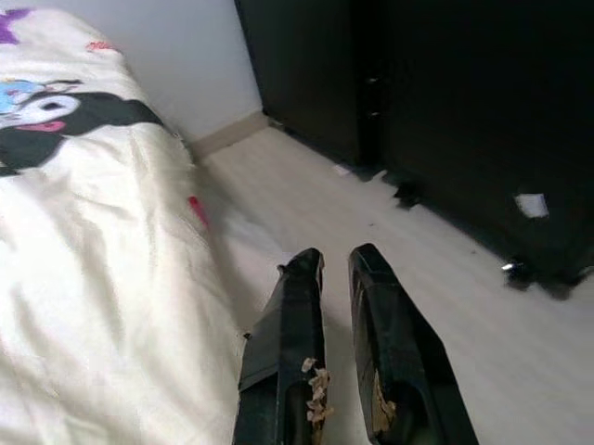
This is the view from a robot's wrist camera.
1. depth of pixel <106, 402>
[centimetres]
21.7
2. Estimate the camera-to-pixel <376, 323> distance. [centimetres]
7.2
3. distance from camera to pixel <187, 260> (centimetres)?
25.8
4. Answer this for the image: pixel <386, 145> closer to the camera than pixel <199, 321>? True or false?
false
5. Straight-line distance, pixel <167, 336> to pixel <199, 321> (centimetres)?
2.1
